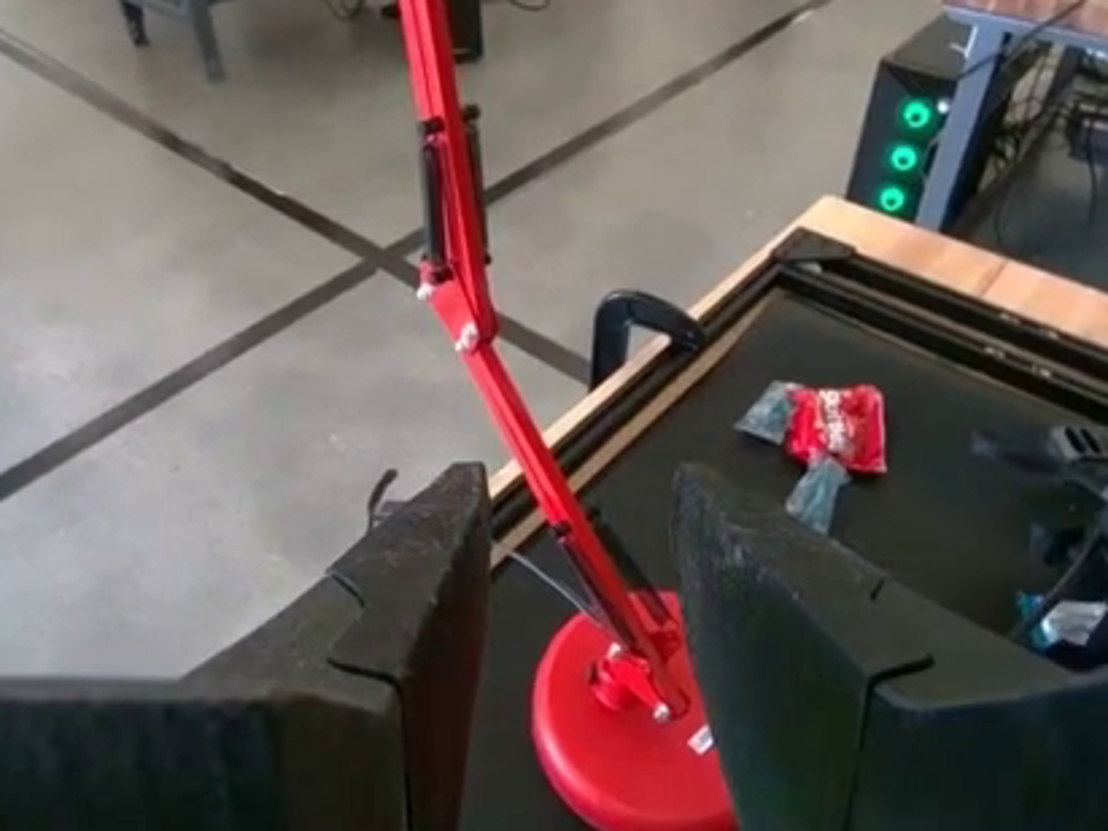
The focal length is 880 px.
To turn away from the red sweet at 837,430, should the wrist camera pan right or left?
Left
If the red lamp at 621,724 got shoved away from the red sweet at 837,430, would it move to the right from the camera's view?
No
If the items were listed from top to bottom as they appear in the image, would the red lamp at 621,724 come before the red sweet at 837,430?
No
